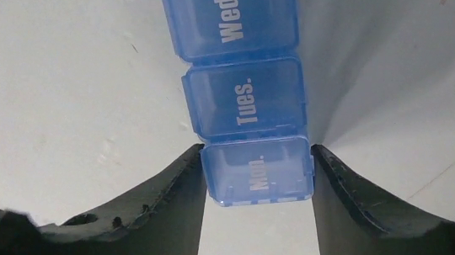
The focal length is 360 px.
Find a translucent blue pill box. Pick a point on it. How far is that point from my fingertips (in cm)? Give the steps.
Where the fingertips would meet: at (258, 153), depth ≈ 14.9 cm
Translucent blue pill box: at (231, 5), depth ≈ 11.0 cm
Forward = object depth - fingertip depth = 11.0 - 14.9 = -3.9 cm
Right of the fingertips ≈ -0.8 cm
Down from the fingertips ≈ -4.9 cm
Straight-line distance = √(forward² + right² + down²) = √((-3.9)² + (-0.8)² + (-4.9)²) = 6.3 cm
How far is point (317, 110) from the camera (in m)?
0.147
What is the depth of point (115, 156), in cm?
16.0
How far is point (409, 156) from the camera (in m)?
0.154
